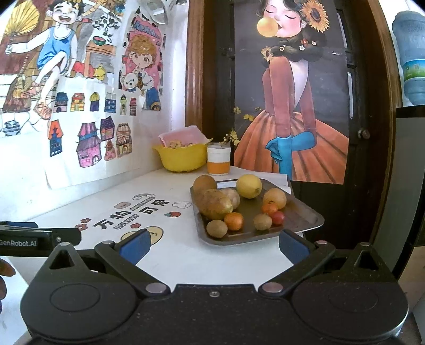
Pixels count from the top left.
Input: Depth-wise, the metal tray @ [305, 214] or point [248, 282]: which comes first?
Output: Point [248, 282]
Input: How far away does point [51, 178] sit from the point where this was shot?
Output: 32.9 centimeters
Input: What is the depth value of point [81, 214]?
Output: 33.9 centimeters
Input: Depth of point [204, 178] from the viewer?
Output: 45.4 centimeters
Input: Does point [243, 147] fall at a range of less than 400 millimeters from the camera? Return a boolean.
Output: False
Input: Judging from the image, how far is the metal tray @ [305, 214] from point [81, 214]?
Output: 43.6 centimeters
